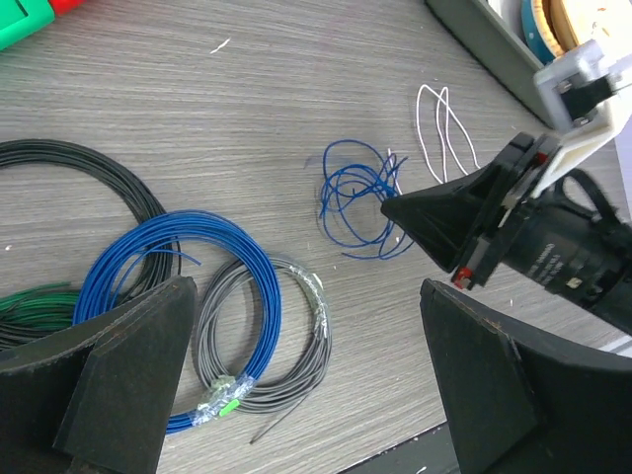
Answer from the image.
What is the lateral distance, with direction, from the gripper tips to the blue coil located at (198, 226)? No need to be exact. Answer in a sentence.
The horizontal offset in the image from the tool tip to the blue coil located at (198, 226) is 79 mm to the left.
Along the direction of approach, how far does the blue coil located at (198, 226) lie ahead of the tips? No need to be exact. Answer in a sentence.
In the gripper's forward direction, the gap from the tips to the blue coil located at (198, 226) measures 100 mm.
